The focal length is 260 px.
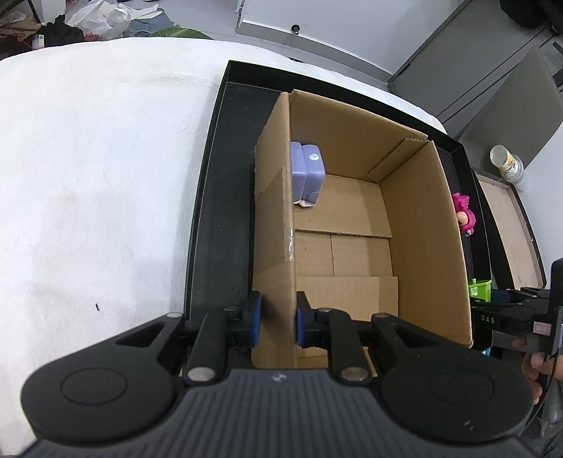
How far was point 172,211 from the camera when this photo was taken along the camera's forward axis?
223 mm

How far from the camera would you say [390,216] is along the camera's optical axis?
0.28 meters

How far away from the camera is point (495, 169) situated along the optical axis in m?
0.53

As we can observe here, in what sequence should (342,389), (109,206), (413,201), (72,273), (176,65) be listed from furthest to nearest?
(176,65), (413,201), (109,206), (72,273), (342,389)

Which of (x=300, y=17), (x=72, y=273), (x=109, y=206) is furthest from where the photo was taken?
(x=300, y=17)

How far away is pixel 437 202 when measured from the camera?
210 mm

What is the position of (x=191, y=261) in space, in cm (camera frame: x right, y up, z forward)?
(-6.8, -2.0, 19.7)

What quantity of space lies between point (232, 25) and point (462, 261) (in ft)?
4.79

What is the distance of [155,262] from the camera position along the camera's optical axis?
20.5 centimetres

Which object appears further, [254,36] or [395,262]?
[254,36]

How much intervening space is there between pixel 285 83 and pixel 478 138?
1.826 ft

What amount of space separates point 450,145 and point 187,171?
0.44m

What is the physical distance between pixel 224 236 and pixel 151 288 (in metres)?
0.08

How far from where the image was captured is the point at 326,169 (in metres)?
0.27

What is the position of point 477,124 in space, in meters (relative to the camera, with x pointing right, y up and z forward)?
(0.498, 0.280, 0.468)

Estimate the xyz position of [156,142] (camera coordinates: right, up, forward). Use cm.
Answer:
(-12.5, 9.6, 23.6)

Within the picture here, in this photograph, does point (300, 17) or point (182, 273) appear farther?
point (300, 17)

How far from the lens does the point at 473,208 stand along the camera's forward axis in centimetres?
35.3

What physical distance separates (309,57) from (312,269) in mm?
1315

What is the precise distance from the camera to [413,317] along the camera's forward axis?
0.741 feet

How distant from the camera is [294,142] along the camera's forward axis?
0.741ft

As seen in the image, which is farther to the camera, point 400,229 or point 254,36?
point 254,36

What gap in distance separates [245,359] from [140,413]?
0.16 m
